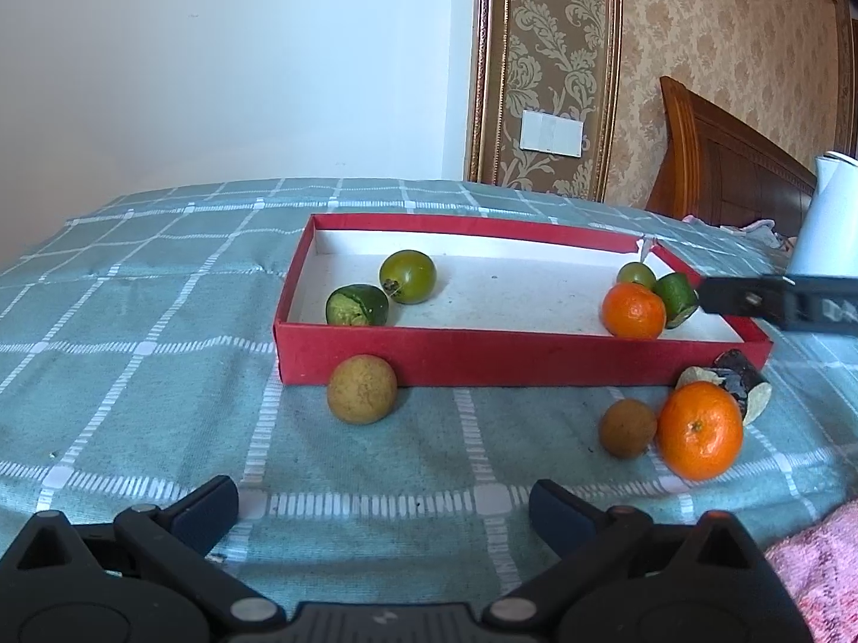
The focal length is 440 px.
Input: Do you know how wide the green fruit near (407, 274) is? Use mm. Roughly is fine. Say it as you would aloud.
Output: thirty-five millimetres
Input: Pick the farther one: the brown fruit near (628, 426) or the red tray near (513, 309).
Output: the red tray
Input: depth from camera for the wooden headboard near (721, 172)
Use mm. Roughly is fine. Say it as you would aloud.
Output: nine hundred thirty-seven millimetres
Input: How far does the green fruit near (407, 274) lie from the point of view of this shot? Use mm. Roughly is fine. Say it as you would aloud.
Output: two hundred fifty-nine millimetres
